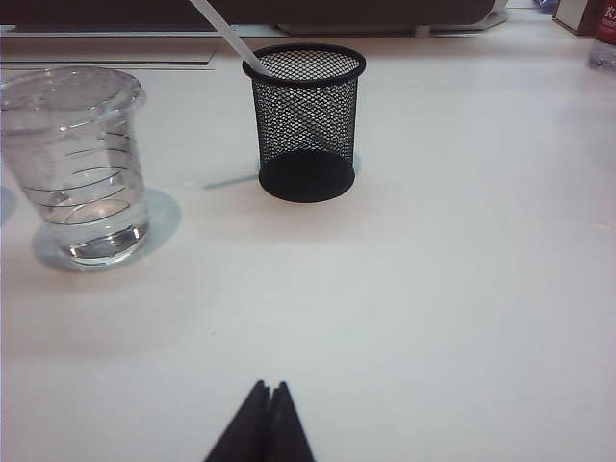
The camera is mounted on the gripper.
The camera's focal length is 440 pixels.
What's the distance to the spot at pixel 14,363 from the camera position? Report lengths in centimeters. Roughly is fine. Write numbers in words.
Twenty-four centimetres.
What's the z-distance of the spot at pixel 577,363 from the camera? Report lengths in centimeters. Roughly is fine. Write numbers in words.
Twenty-four centimetres.
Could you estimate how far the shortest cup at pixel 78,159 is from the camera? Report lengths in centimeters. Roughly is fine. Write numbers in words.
Twenty-four centimetres.
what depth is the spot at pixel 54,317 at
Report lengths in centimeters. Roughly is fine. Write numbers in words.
Twenty-six centimetres.
